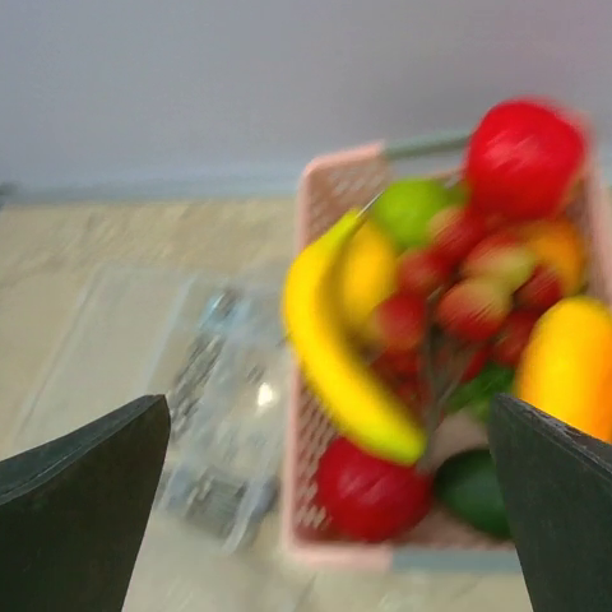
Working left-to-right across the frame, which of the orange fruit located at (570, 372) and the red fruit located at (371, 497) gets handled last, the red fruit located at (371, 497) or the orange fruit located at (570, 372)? the orange fruit
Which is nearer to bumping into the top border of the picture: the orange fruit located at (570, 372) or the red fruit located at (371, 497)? the orange fruit
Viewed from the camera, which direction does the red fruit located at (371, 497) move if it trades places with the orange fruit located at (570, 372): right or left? right
